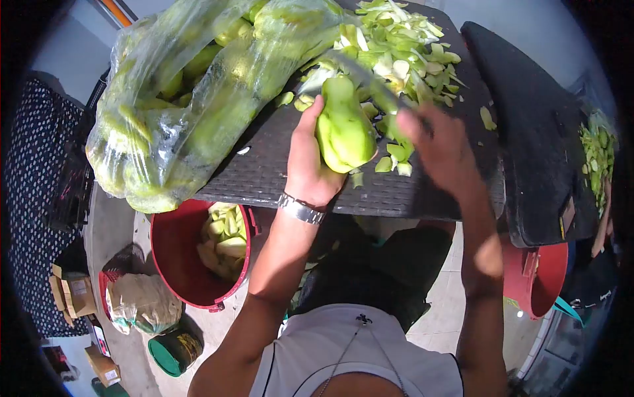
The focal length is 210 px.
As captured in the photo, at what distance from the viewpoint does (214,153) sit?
302 mm

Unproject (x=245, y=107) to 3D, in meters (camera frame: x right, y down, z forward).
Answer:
(-0.115, -0.147, 0.299)

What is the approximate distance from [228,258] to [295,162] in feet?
2.369

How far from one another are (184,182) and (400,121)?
0.321 metres

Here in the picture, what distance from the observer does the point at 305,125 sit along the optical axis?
9.50 inches

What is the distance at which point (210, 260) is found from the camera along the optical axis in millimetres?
797

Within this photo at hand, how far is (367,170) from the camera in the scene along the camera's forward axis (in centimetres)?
34.4

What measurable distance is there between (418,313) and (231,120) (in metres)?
0.632

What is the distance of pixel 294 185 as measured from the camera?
25.2cm

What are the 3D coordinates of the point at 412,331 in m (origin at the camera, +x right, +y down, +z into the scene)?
(0.523, 0.724, 0.834)

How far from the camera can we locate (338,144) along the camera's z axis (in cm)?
23.8

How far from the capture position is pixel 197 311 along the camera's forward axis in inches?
37.41

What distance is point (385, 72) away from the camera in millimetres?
341

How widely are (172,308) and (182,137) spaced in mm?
1159

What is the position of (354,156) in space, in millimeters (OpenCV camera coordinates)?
(46, -48, 235)

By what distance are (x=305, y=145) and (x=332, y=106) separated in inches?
2.53

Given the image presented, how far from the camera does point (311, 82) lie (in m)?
0.375
